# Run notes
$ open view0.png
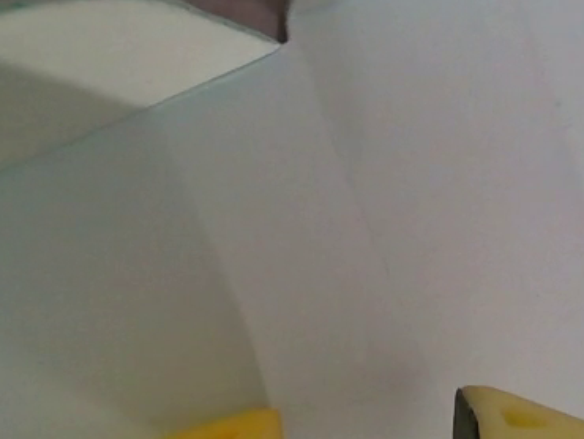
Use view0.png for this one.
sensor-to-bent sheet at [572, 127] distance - 10.3 centimeters
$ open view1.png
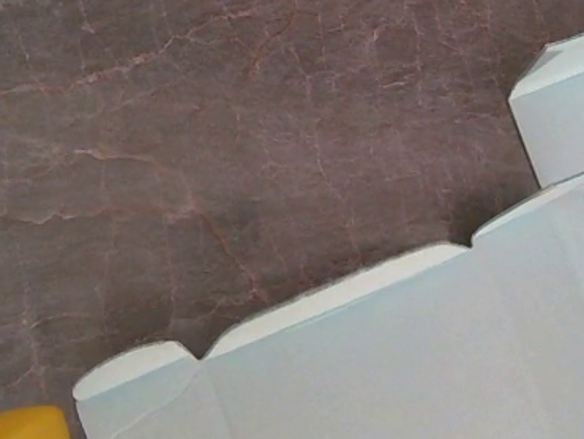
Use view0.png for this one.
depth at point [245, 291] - 9.5 centimeters
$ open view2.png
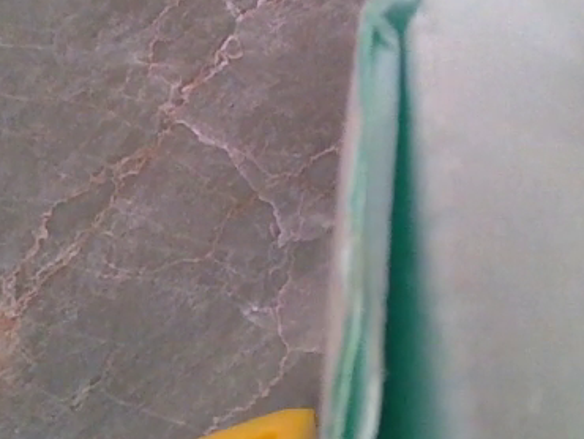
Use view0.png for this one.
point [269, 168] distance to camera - 9.3 centimeters
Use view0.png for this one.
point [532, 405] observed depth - 7.9 centimeters
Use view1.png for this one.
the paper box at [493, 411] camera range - 22.4 centimeters
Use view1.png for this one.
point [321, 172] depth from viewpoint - 22.1 centimeters
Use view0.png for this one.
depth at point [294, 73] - 9.1 centimeters
